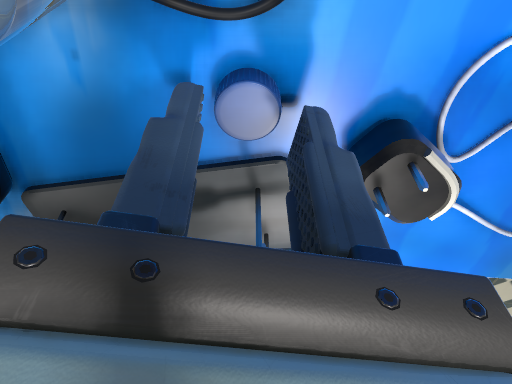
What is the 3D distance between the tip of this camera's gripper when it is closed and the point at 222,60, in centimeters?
3.2

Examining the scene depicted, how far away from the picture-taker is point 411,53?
156 mm

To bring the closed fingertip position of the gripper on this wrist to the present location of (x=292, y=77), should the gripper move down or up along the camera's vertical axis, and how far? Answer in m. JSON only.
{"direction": "up", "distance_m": 0.023}

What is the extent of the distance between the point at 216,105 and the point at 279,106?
2.7 centimetres

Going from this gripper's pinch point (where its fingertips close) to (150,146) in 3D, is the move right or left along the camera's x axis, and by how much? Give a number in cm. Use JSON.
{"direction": "left", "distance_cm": 2.6}

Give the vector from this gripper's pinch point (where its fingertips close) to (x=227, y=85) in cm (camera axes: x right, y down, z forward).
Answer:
(-0.9, -1.7, 0.1)

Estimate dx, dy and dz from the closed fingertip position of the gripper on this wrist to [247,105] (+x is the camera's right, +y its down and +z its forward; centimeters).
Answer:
(0.0, -0.9, 0.5)

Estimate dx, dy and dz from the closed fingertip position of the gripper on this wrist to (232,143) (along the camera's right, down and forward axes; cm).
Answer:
(-0.9, 0.3, 3.4)

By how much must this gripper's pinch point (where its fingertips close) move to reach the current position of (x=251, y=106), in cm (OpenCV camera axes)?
(0.1, -0.9, 0.6)

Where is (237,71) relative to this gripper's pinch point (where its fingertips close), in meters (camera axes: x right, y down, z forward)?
(-0.005, -0.025, 0.008)

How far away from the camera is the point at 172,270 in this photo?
0.062m

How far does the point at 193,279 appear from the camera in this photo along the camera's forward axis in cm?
6.1

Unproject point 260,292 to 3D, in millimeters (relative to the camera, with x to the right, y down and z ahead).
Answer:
(1, 17, 62)

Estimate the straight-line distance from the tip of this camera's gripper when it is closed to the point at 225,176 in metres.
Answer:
0.047

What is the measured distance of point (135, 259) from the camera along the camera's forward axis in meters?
0.062

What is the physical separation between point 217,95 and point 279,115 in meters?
0.028

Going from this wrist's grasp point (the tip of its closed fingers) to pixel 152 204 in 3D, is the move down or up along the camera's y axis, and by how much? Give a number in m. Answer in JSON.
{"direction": "down", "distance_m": 0.030}

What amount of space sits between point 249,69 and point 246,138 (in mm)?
30

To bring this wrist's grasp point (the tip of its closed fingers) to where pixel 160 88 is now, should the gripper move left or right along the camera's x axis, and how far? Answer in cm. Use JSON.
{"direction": "left", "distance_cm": 4.0}

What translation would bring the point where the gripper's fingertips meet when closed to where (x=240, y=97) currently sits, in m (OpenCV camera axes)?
(-0.003, -0.012, 0.003)
